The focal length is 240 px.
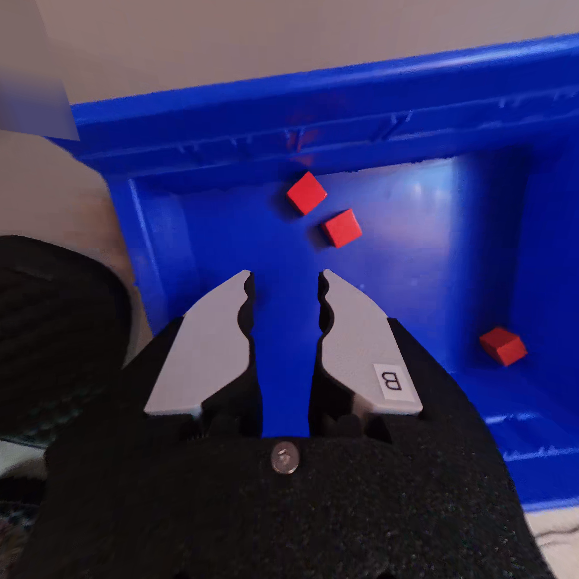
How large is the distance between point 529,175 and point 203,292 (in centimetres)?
26.7

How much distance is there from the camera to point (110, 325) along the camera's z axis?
192 millimetres

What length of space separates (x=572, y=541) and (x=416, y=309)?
14.29 inches

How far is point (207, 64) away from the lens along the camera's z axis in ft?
0.527

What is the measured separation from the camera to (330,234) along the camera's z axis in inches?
6.76

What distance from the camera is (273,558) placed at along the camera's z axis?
38mm

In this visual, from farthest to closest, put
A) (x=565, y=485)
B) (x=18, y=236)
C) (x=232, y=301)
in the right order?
1. (x=18, y=236)
2. (x=565, y=485)
3. (x=232, y=301)

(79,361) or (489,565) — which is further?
(79,361)

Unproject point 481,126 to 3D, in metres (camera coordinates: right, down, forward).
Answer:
(0.101, -0.086, 0.129)

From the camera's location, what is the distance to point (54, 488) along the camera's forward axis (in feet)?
0.158

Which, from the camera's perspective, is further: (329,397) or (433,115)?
(433,115)

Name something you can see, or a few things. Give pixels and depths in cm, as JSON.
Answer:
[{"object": "blue bin", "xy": [219, 150], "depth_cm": 11.5}]

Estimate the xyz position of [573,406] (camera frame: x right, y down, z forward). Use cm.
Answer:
(20.3, 8.3, 17.3)

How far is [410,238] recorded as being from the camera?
7.62 inches

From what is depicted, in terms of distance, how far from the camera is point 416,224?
0.626 feet

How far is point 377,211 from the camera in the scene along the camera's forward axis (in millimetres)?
187

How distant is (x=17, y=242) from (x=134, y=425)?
20.9 cm

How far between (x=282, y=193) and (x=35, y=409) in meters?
0.276
